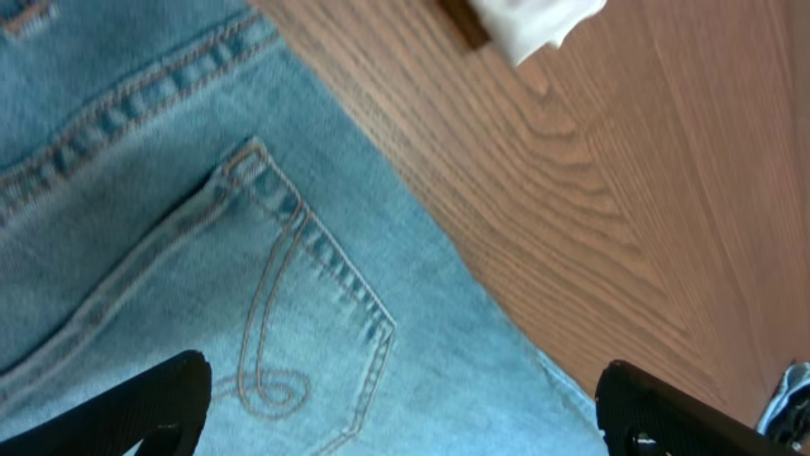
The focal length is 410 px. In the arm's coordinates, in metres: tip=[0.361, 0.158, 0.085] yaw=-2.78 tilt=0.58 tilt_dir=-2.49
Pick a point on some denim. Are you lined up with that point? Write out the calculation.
Denim: at (218, 229)
Spot straight below the gripper: (284, 252)
Gap right in the picture ≈ -0.024 m
Gap up in the picture ≈ 0.015 m
Picture right, in the arm's axes = (cos(yaw), sin(yaw)) = (cos(-2.78), sin(-2.78)) = (-0.935, -0.354)
Picture up, in the arm's axes = (-sin(yaw), cos(yaw)) = (0.354, -0.935)
Move = gap right × picture right + gap up × picture up = -0.024 × (-0.935, -0.354) + 0.015 × (0.354, -0.935) = (0.028, -0.006) m
New position = tip + move = (0.361, 0.158) + (0.028, -0.006) = (0.389, 0.152) m
Distance to move = √(0.028² + (-0.006)²) = 0.029 m
Lined up (within 0.02 m)? 0.029 ≥ 0.02, so no
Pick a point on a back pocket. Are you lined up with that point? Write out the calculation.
Back pocket: at (241, 286)
Spot straight below the gripper: (284, 252)
Gap right in the picture ≈ -0.018 m
Gap up in the picture ≈ -0.011 m
Picture right, in the arm's axes = (cos(yaw), sin(yaw)) = (cos(-2.78), sin(-2.78)) = (-0.935, -0.354)
Picture up, in the arm's axes = (-sin(yaw), cos(yaw)) = (0.354, -0.935)
Move = gap right × picture right + gap up × picture up = -0.018 × (-0.935, -0.354) + (-0.011) × (0.354, -0.935) = (0.013, 0.017) m
New position = tip + move = (0.361, 0.158) + (0.013, 0.017) = (0.374, 0.175) m
Distance to move = √(0.013² + 0.017²) = 0.021 m
Lined up (within 0.02 m)? 0.021 ≥ 0.02, so no
